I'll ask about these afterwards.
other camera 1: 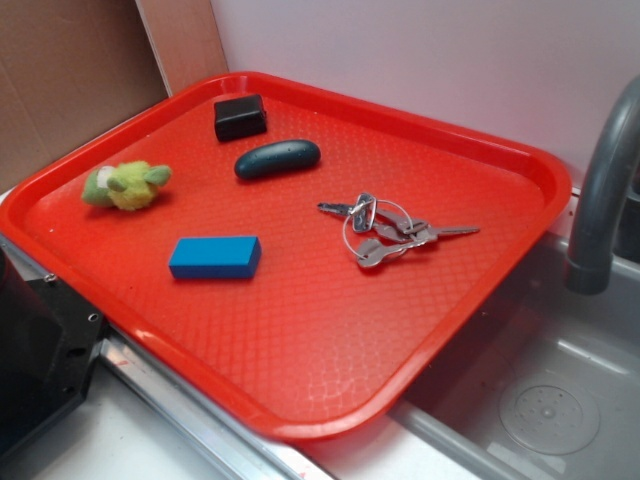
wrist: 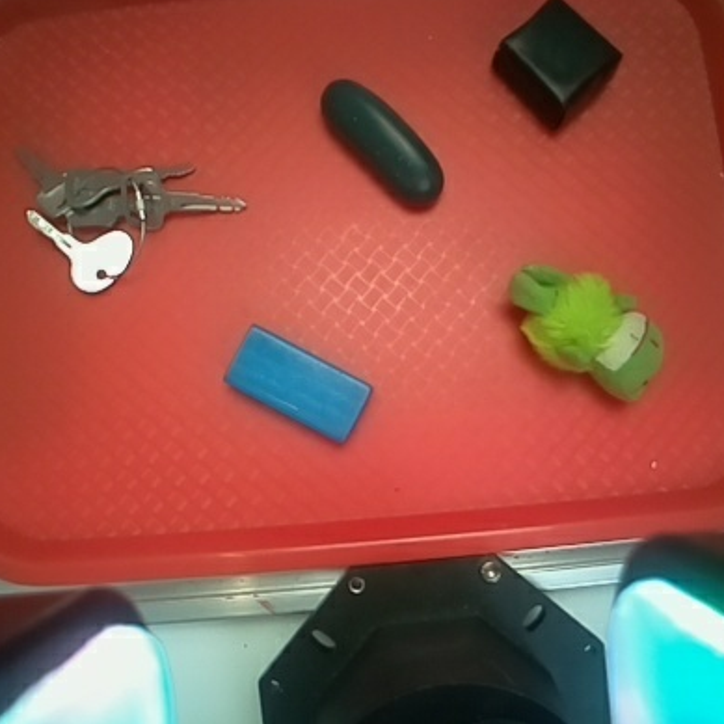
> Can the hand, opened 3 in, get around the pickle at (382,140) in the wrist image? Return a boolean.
True
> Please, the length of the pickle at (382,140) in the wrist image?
3.0 in
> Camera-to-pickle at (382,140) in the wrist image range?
11.4 in
